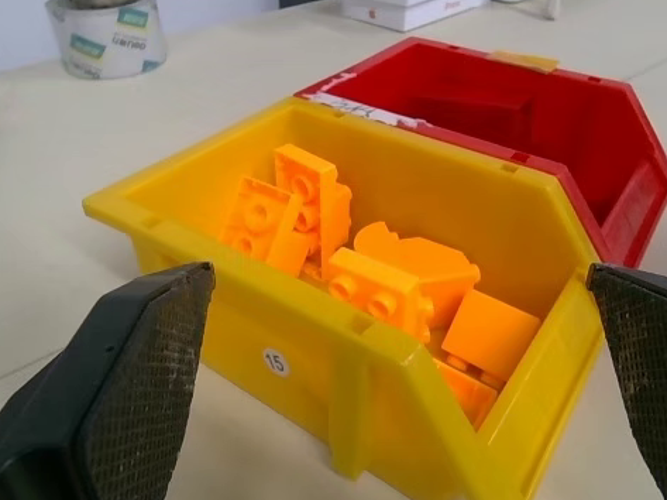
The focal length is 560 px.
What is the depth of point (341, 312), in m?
0.154
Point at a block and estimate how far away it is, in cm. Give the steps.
Location: (490, 335)
Edges: (474, 366), (505, 304)
Apparent size = √((505 − 474)² + (366 − 304)²) = 69 px
True size ≈ 2.7 cm
Distance = focal length × true size / apparent size = 560 × 2.7 / 69 = 21.9 cm
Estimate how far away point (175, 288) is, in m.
0.086
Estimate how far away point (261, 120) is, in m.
0.258
